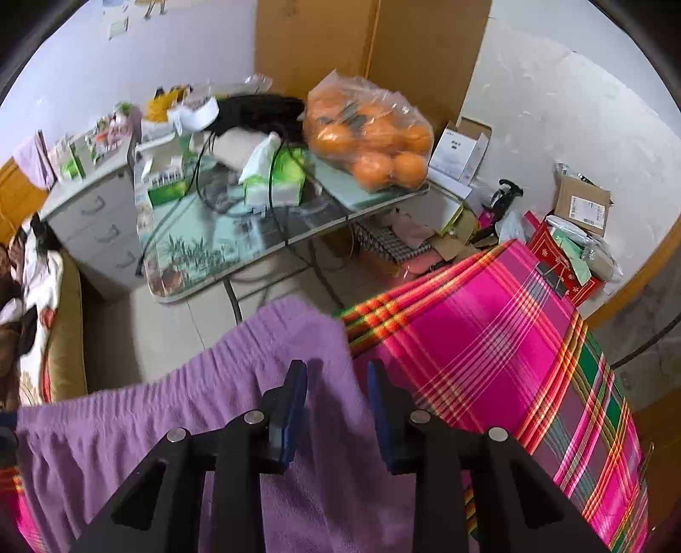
How far is the point at (392, 480) to the point at (236, 124)? Measure in inches. Answer: Roughly 24.6 inches.
How far is the point at (347, 233) to the point at (168, 350)? Measure in inches. Answer: Roughly 33.3 inches.
How far is the point at (395, 401) to the point at (209, 179)? Measure in inches. Answer: Roughly 22.0 inches.
How far does the camera sit from the point at (168, 350)? Measure in inches. Answer: Roughly 32.5 inches.
which one is more distant the point at (347, 233) or the point at (392, 480) Answer: The point at (347, 233).
